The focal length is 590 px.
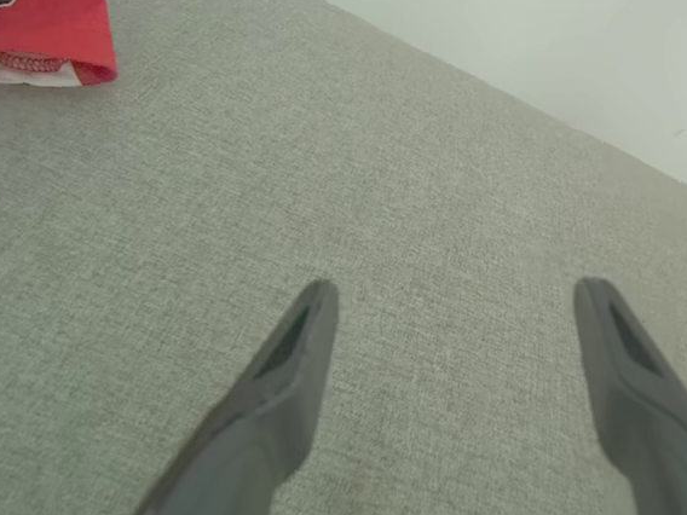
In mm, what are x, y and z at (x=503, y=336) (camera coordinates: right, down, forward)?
(65, 32, 229)

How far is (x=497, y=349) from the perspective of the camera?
0.729ft

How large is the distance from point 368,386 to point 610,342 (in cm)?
12.3

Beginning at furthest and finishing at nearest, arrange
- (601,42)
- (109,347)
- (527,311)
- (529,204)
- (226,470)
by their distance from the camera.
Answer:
(601,42) > (529,204) > (527,311) > (109,347) > (226,470)

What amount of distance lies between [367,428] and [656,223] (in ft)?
0.86

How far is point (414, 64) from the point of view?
15.86 inches

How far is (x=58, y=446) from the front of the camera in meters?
0.17

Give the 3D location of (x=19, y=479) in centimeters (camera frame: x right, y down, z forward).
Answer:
(-8.1, 5.6, 15.9)

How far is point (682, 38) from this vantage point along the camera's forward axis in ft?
1.72

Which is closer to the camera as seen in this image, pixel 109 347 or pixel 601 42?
pixel 109 347

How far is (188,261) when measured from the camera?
21.3 centimetres

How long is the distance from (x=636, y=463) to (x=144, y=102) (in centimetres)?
24.7

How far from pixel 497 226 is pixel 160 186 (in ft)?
0.49

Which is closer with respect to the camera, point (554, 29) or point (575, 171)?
point (575, 171)

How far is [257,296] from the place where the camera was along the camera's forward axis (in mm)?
211

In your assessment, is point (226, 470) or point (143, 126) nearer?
point (226, 470)

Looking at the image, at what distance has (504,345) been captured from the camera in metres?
0.23

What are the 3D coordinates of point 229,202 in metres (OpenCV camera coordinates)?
(-0.043, -0.021, 0.238)

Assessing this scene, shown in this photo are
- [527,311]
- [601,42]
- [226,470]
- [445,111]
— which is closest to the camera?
[226,470]

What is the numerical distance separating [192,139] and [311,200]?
5.5 centimetres

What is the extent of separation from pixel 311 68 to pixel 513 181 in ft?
0.42

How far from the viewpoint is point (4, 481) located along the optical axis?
15.8 centimetres

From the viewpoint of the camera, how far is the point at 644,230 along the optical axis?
0.33 metres
